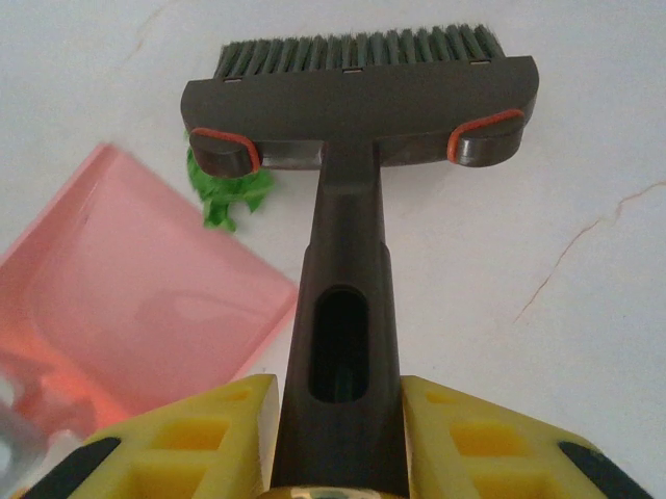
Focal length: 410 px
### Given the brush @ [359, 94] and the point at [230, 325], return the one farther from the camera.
I'd go with the point at [230, 325].

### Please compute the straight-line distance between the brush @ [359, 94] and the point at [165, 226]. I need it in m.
I'd say 0.137 m.

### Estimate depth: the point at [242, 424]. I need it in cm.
Looks like 6.9 cm.

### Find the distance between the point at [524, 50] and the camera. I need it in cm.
It's roughly 22.2 cm from the lens.

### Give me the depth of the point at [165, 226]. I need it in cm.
Looks like 23.7 cm.

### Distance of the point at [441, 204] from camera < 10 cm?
no

